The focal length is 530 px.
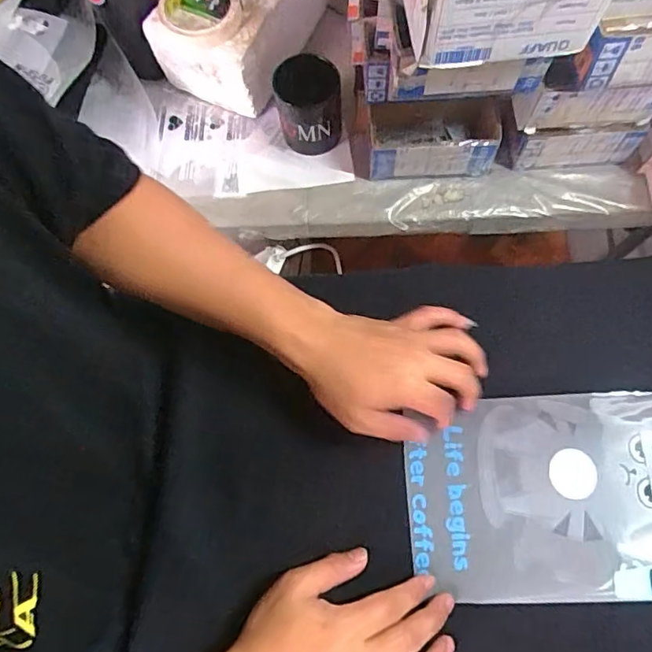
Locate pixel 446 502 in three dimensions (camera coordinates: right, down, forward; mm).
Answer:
(101, 146, 444)

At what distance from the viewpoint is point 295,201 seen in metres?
0.67

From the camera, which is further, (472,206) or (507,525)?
(472,206)

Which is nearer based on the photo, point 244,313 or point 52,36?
point 244,313

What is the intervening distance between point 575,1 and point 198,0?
17.47 inches

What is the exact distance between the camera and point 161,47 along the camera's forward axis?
66.4 centimetres

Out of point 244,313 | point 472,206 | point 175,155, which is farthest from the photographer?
point 175,155

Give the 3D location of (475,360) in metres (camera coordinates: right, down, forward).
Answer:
(0.126, 0.028, 0.437)

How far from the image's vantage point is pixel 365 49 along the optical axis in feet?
1.95

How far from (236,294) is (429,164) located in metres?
0.34

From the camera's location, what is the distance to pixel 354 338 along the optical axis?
1.341 ft

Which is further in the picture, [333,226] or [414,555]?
[333,226]

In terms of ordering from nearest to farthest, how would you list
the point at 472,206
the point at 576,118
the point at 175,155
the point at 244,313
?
the point at 244,313 → the point at 576,118 → the point at 472,206 → the point at 175,155

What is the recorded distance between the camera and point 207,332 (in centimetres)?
45.0

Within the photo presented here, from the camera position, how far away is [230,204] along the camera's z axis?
687 millimetres

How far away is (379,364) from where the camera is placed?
0.41 meters

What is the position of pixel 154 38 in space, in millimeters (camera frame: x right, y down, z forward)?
(-213, -359, 649)

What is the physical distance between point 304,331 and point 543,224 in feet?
1.39

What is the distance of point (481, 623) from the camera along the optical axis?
1.376ft

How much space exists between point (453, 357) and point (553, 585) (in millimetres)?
196

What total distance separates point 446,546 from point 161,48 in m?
0.66

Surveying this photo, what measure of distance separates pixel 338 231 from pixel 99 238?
0.35 meters

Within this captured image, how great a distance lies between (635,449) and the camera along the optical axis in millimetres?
439
